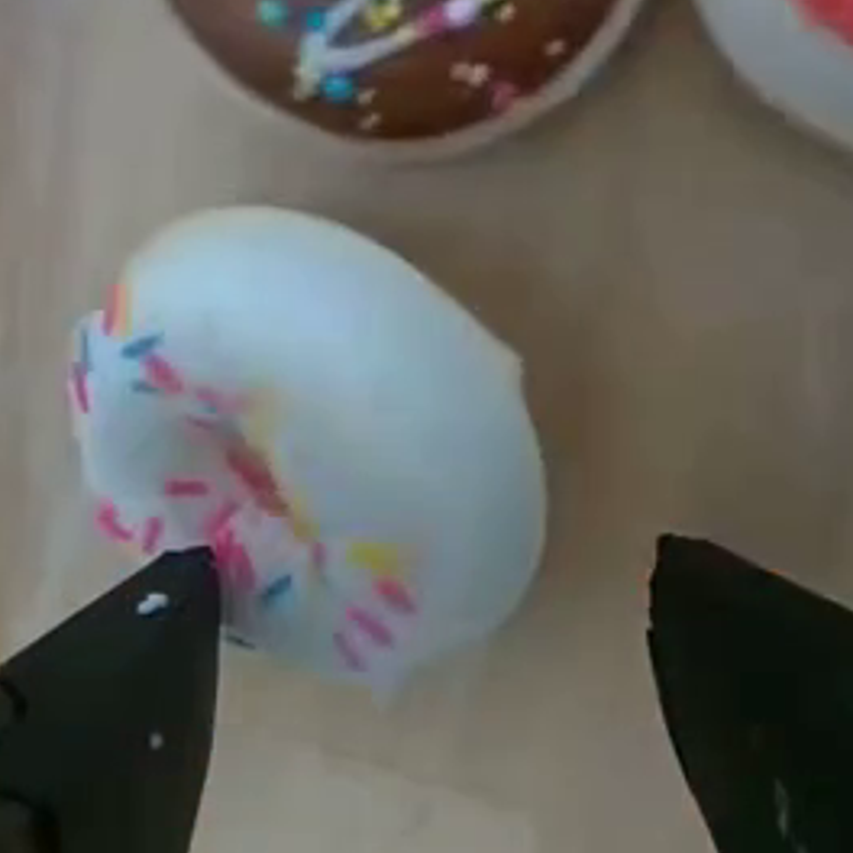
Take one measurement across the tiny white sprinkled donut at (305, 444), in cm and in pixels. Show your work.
True span ≈ 5.1 cm
Edge pixels: (121, 276), (508, 615)
Apparent span = √((508 - 121)² + (615 - 276)²) = 514 px
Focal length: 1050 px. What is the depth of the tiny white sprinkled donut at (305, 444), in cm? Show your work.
Distance from the camera = focal length · true span / apparent span = 1050 · 5.1 / 514 = 10.4 cm
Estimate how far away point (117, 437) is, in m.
0.107
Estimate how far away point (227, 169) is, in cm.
11.7
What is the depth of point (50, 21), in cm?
11.7
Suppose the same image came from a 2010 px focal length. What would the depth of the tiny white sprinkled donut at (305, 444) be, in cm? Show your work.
Distance from the camera = focal length · true span / apparent span = 2010 · 5.1 / 514 = 19.9 cm
